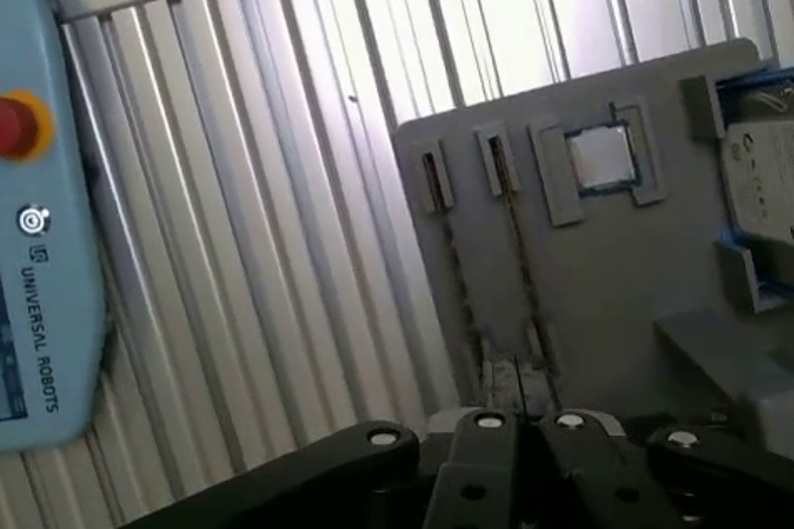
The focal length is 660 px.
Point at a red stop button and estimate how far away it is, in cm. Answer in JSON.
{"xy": [0, 124], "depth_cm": 31.5}
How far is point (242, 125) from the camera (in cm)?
37.1
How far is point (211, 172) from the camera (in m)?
0.37
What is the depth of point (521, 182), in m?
0.36
